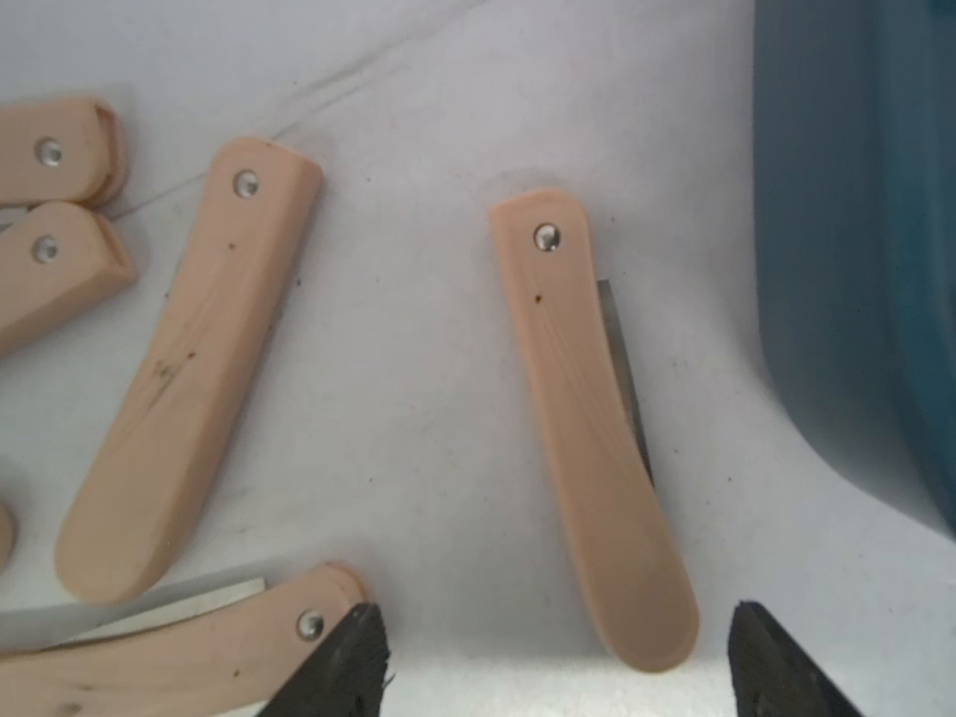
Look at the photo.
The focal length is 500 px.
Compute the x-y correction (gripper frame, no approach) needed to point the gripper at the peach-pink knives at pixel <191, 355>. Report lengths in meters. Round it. Shift 0.07 m left and 0.04 m up.
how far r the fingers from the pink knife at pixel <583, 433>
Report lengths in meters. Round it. Around 0.03 m, I'd say.
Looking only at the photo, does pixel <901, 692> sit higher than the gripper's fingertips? No.
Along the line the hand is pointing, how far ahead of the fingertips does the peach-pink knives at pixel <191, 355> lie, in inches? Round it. 1 in ahead.
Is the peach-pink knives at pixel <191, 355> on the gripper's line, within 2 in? No.
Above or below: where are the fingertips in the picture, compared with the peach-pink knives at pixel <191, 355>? The fingertips appear below the peach-pink knives at pixel <191, 355> in the picture.
